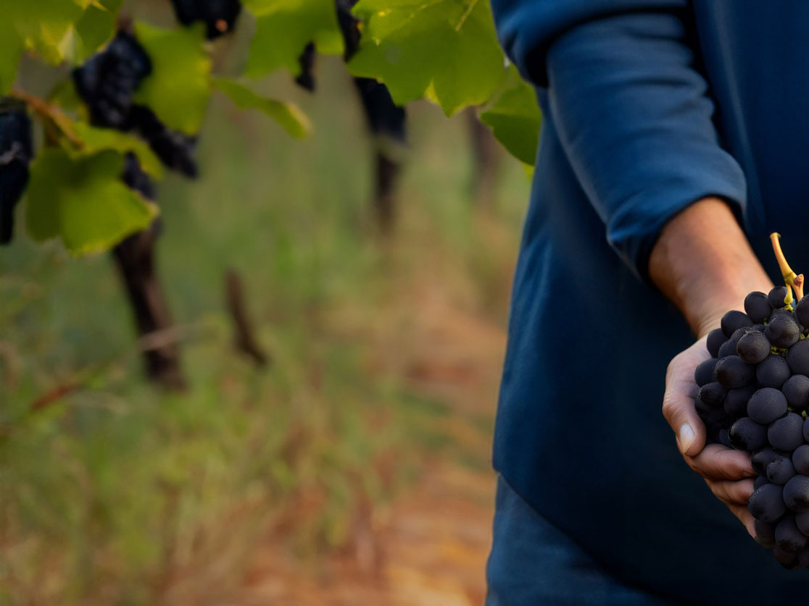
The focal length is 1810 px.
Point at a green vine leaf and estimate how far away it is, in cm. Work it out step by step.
Pixel: (83, 201)
Opposite edges: (27, 186), (151, 221)
Span in the image = sqrt((151 - 27)^2 + (221 - 186)^2) = 129 px
Actual span: about 12.0 cm
Distance = focal length * actual span / span in the image = 1810 * 12.0 / 129 = 168.4 cm
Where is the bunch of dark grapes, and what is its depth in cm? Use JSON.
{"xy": [802, 413], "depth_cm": 106.3}
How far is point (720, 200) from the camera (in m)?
1.14
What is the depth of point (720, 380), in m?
1.06
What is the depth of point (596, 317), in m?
1.23
